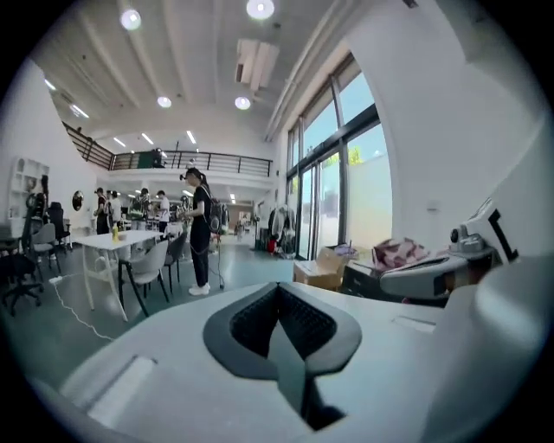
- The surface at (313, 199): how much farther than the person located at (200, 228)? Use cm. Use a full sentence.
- Taking the person located at (200, 228) as the reference, the surface at (313, 199) is farther away by 131 centimetres.
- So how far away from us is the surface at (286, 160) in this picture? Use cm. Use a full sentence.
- The camera sees the surface at (286, 160) at a depth of 407 centimetres.
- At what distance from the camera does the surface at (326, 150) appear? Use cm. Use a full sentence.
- The distance from the camera to the surface at (326, 150) is 238 centimetres.
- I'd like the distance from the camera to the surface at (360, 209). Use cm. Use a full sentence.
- The picture puts the surface at (360, 209) at a depth of 172 centimetres.
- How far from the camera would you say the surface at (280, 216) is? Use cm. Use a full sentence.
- The surface at (280, 216) has a depth from the camera of 337 centimetres.
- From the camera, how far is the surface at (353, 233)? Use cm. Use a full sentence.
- The range from the camera to the surface at (353, 233) is 182 centimetres.
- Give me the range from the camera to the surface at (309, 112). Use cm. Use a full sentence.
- By my estimate, the surface at (309, 112) is 293 centimetres from the camera.
